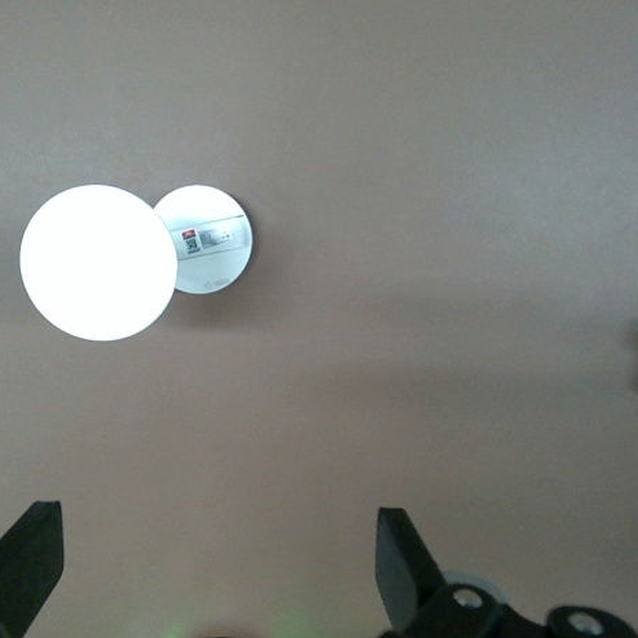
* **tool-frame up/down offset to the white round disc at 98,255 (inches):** up by 4.0
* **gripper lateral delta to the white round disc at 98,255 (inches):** left by 4.2
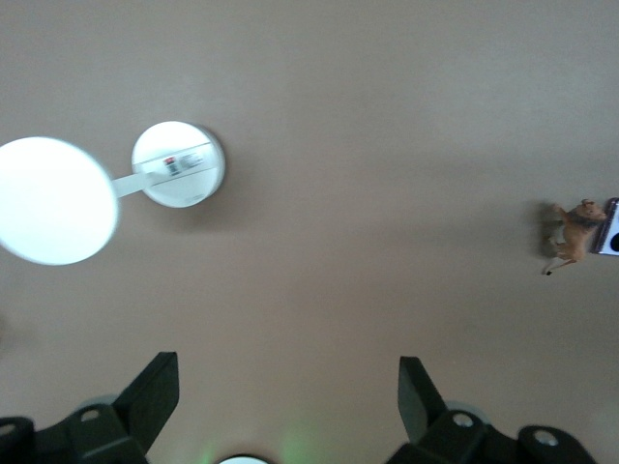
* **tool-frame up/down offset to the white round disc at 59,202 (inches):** up by 3.0
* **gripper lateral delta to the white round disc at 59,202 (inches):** left by 8.6
